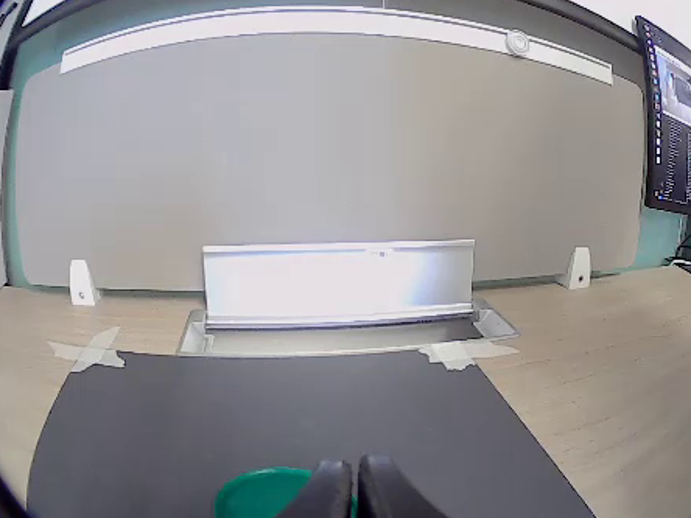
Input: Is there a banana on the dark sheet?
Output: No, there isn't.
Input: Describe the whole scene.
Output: A wooden-looking desk has a dark sheet taped onto it, with a round green object at the bottom edge near the dark gripper tips. Behind the sheet is a metal-framed recess in the desk with a raised pale flap, and a grey divider panel stands along the back. Part of a monitor shows at the upper right.
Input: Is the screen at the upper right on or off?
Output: The screen is on.
Input: How far is the green lid near (x=257, y=503) to the spot at (x=285, y=472)?
Output: Looks like 1.4 inches.
